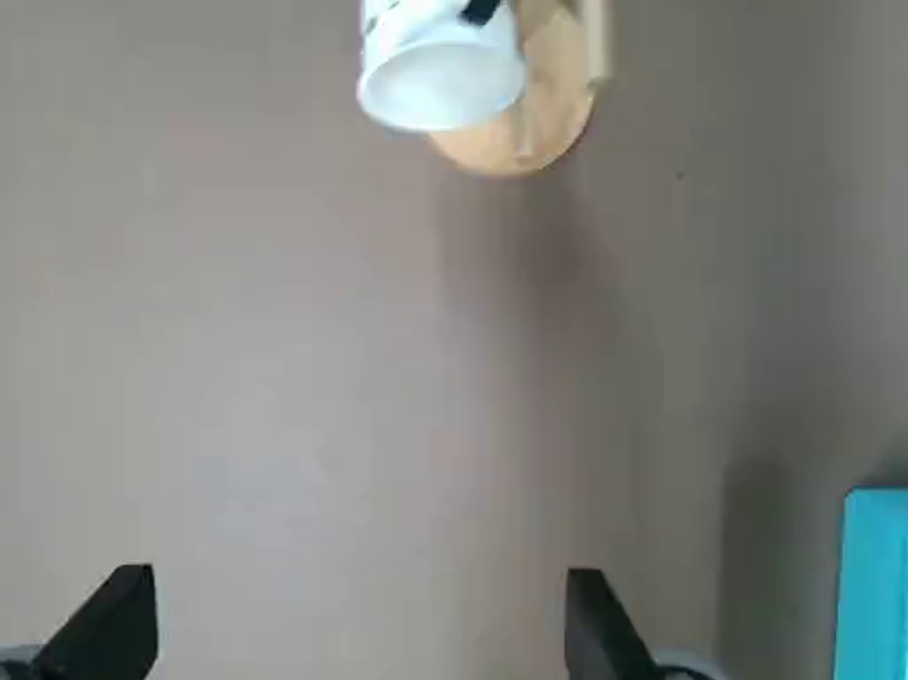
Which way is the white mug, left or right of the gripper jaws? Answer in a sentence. The white mug lies to the gripper's right.
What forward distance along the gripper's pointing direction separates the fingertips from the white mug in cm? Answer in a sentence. Along the gripper's pointing direction, the white mug lies ahead of the fingertips by 25.8 cm.
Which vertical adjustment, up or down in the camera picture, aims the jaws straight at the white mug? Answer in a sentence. The gripper, to aim squarely at the white mug, must move in the image up.
